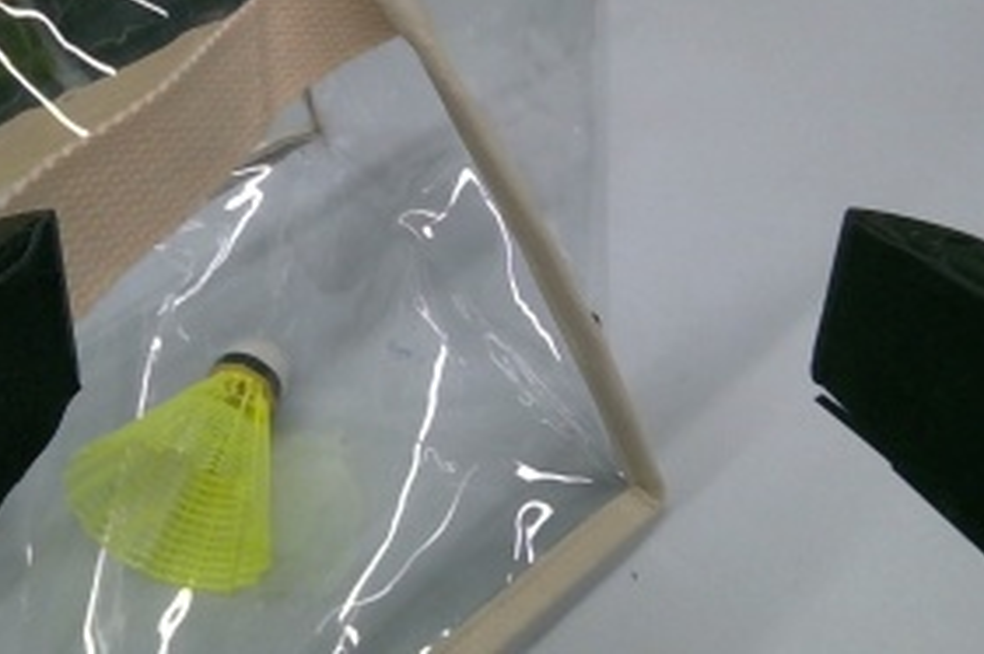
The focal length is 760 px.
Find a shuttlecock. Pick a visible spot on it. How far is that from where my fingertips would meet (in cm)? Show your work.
Where the fingertips would meet: at (460, 248), depth: about 11.2 cm
Shuttlecock: at (183, 480), depth: about 24.6 cm
Ahead = object depth - fingertip depth = 24.6 - 11.2 = 13.4 cm
Right of the fingertips: about -7.8 cm
Down from the fingertips: about 7.8 cm
Straight-line distance = sqrt(ahead^2 + right^2 + down^2) = sqrt(13.4^2 + (-7.8)^2 + 7.8^2) = 17.4 cm
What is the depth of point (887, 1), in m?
0.392
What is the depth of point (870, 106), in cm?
33.9
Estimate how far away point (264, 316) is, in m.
0.303
